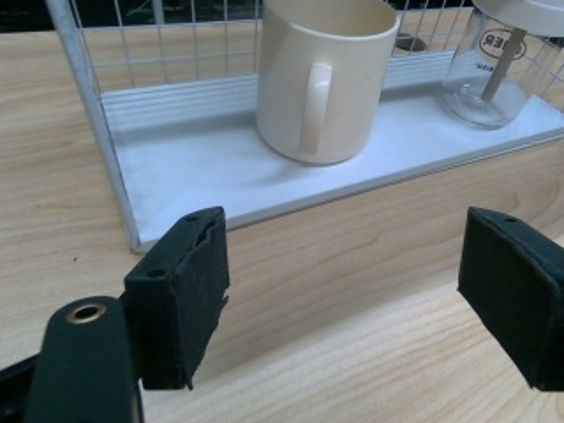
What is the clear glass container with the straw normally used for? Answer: It is normally used for holding a drink and sipping it.
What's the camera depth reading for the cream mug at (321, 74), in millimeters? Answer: 199mm
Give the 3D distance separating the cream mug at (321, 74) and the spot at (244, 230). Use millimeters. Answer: 104mm
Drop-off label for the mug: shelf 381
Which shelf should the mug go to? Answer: Shelf 381
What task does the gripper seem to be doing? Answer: The open gripper seems to be reaching toward the cream mug to pick it up or has just put it down.
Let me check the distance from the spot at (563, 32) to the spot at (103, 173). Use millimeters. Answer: 323mm
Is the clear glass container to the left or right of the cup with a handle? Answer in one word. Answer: Right
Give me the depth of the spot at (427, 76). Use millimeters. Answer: 370mm
